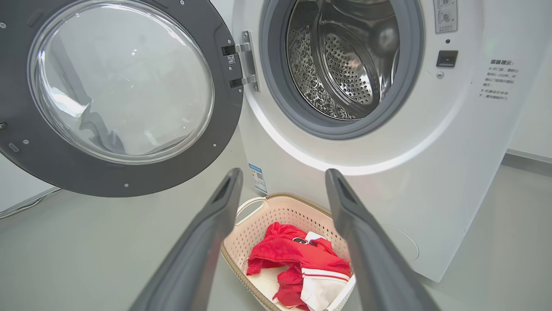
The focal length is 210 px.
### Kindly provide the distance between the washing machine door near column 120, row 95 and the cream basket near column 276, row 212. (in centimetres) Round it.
42

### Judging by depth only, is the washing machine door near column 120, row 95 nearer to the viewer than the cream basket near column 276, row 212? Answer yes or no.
yes

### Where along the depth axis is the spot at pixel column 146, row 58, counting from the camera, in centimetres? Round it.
34

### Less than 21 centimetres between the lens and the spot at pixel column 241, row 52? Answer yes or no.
no

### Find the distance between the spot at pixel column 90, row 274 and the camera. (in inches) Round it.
24

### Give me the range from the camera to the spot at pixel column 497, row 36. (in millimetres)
218

